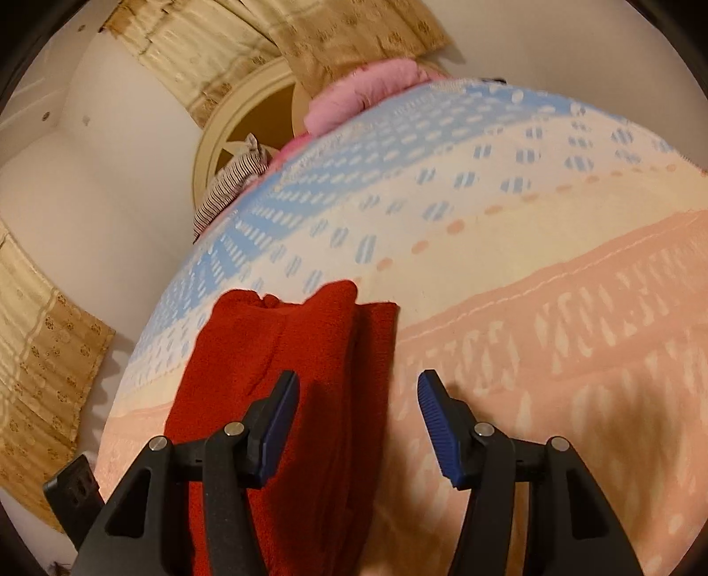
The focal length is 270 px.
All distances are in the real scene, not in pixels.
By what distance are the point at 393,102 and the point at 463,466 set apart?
0.971 metres

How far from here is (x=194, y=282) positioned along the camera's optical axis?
0.665m

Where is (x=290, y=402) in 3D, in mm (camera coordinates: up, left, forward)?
(-38, 26, 100)

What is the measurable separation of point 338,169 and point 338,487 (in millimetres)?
511

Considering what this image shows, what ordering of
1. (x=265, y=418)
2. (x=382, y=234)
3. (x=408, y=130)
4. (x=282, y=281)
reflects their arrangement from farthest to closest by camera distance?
(x=408, y=130)
(x=282, y=281)
(x=382, y=234)
(x=265, y=418)

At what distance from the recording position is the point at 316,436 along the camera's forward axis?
115 mm

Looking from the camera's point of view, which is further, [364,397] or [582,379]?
[364,397]

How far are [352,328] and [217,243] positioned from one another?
799 mm

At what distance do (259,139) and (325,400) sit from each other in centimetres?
171.7

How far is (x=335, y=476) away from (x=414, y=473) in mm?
38

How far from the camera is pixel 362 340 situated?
172 millimetres

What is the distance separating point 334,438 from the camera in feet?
0.379

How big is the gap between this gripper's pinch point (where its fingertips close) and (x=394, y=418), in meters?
0.032

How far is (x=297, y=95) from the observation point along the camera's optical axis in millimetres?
1168

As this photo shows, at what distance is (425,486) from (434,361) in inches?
2.65

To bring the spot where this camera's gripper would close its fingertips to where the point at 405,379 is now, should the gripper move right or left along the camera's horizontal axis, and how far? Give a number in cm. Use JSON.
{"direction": "right", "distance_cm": 2.7}

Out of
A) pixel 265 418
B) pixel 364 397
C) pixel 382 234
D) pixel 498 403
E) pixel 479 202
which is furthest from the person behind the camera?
pixel 382 234

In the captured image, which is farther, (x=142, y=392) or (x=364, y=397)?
(x=142, y=392)

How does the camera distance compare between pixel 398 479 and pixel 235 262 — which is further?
pixel 235 262

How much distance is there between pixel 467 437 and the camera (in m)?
0.075

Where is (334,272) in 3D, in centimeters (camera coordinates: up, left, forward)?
(3.0, 2.0, 25.3)

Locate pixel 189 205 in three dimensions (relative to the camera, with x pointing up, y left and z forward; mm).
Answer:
(750, 1268, 1690)

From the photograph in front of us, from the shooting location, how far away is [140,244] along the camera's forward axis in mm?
1732

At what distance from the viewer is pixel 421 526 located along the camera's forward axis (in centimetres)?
9.0

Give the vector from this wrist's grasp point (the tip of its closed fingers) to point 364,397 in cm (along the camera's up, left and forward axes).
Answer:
(-1.6, -0.4, 1.9)

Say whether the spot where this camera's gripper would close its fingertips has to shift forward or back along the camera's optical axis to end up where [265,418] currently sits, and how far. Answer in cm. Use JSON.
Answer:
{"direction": "back", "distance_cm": 4.9}

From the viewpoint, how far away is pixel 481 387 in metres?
0.117
